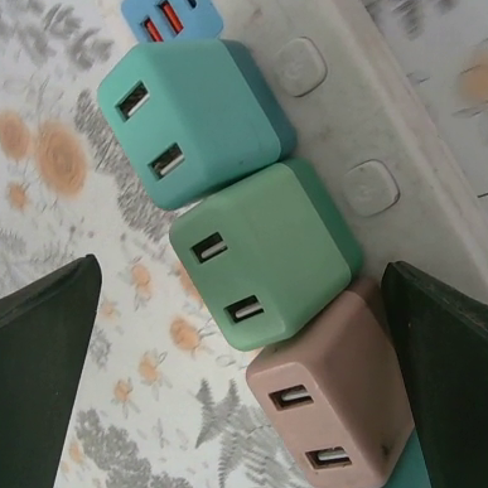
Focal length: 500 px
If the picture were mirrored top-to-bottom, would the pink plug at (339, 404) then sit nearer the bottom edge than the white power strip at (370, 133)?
no
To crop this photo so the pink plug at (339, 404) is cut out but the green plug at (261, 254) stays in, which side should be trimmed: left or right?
right
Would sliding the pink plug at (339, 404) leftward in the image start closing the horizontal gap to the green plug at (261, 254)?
yes
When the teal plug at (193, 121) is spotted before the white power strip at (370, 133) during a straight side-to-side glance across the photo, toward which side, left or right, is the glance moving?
right
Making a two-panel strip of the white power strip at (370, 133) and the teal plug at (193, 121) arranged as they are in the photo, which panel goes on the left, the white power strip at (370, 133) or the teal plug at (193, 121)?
the teal plug
